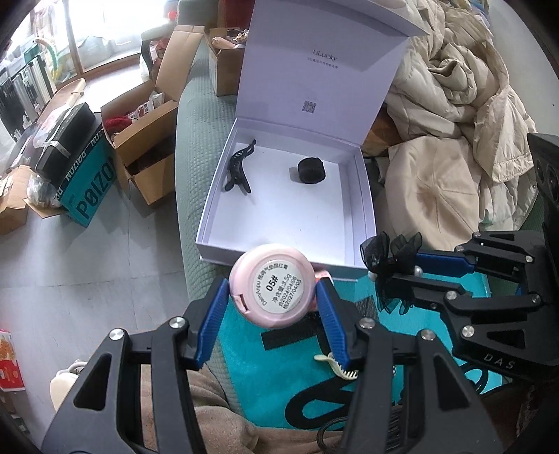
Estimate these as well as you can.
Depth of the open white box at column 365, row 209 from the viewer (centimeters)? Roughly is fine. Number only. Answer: 30
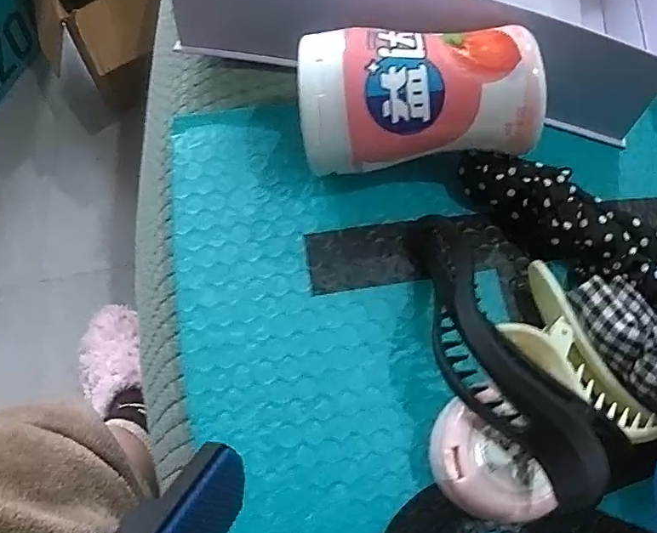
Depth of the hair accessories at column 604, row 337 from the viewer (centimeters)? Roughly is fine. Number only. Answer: 15
